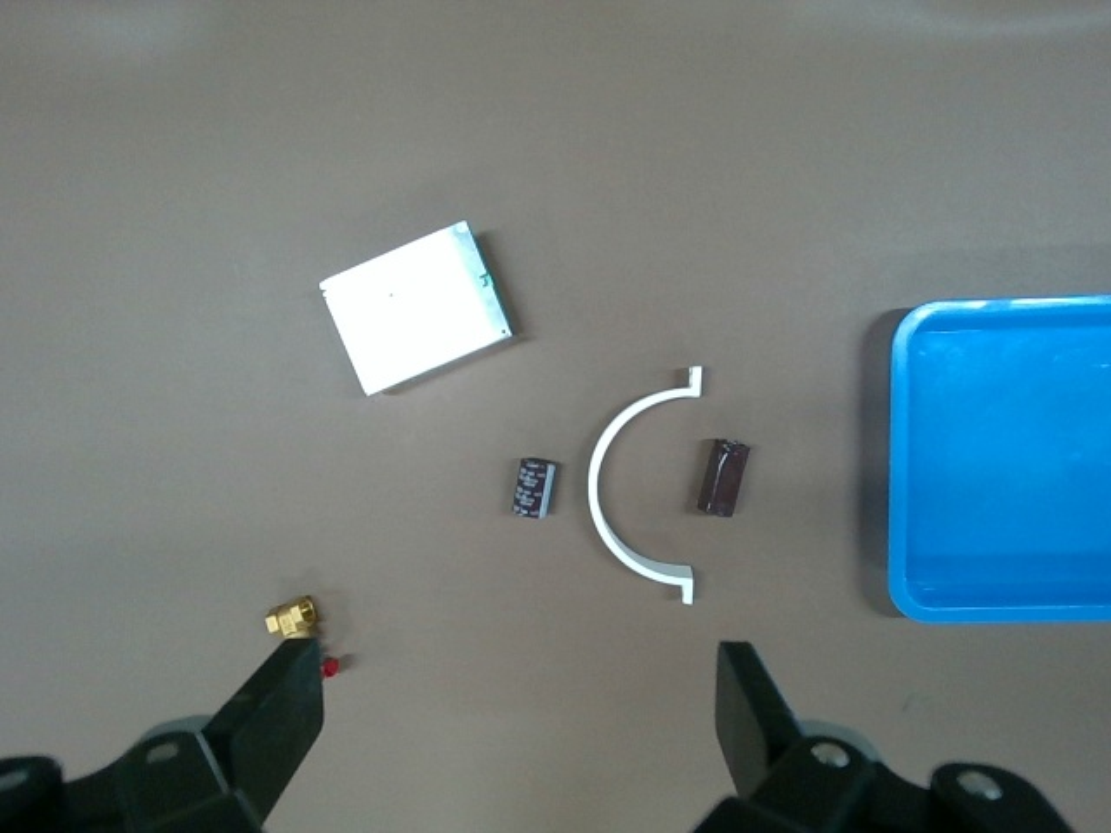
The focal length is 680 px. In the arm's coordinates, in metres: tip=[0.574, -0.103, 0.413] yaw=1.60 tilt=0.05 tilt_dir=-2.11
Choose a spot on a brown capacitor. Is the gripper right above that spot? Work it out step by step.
Brown capacitor: pixel (731, 455)
Where the gripper would land: (571, 466)
Offset right in the picture ~ 0.132 m
Offset up in the picture ~ 0.010 m
Picture right, in the arm's axes = (cos(yaw), sin(yaw)) = (cos(1.60), sin(1.60)) = (-0.029, 1.000)
Picture up, in the arm's axes = (-sin(yaw), cos(yaw)) = (-1.000, -0.029)
Move = offset right * picture right + offset up * picture up = 0.132 * (-0.029, 1.000) + 0.010 * (-1.000, -0.029) = (-0.014, 0.132) m
Target = tip + move = (0.574, -0.103) + (-0.014, 0.132) = (0.560, 0.029) m
Length of the move = sqrt((-0.014)**2 + 0.132**2) = 0.133 m
Lined up (within 0.02 m)? 0.133 >= 0.02, so no
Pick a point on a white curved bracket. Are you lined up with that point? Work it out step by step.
White curved bracket: pixel (669, 573)
Where the gripper would land: (571, 466)
Offset right in the picture ~ 0.080 m
Offset up in the picture ~ -0.090 m
Picture right, in the arm's axes = (cos(yaw), sin(yaw)) = (cos(1.60), sin(1.60)) = (-0.029, 1.000)
Picture up, in the arm's axes = (-sin(yaw), cos(yaw)) = (-1.000, -0.029)
Move = offset right * picture right + offset up * picture up = 0.080 * (-0.029, 1.000) + (-0.090) * (-1.000, -0.029) = (0.088, 0.083) m
Target = tip + move = (0.574, -0.103) + (0.088, 0.083) = (0.662, -0.020) m
Length of the move = sqrt(0.088**2 + 0.083**2) = 0.121 m
Lined up (within 0.02 m)? 0.121 >= 0.02, so no
